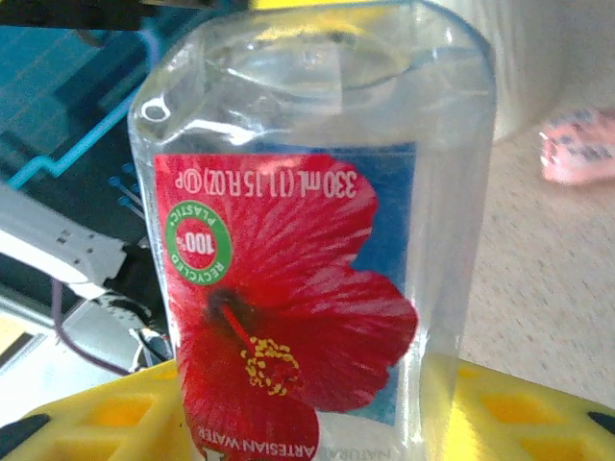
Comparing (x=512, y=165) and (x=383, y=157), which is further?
(x=512, y=165)

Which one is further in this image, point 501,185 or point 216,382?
point 501,185

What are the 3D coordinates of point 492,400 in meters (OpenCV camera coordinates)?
(0.034, 0.031, 0.070)

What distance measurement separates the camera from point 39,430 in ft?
0.191

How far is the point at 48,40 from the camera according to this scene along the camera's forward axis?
1.848 ft

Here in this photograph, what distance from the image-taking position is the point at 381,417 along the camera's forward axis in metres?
0.058

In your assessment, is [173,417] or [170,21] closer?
[173,417]

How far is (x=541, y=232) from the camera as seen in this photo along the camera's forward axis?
0.365 m

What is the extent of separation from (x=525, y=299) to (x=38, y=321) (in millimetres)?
772

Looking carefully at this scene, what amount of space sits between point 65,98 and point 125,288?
1.275ft

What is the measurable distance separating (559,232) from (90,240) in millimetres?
491

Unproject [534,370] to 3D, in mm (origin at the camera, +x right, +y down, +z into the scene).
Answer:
(183, 110, 301)

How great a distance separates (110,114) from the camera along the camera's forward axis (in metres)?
0.663

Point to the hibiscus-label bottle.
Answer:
[289, 279]

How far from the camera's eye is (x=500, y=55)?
37.3 centimetres

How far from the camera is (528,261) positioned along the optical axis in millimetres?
355

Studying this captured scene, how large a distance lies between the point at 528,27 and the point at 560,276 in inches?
9.47

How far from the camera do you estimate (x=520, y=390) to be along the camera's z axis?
0.070 m
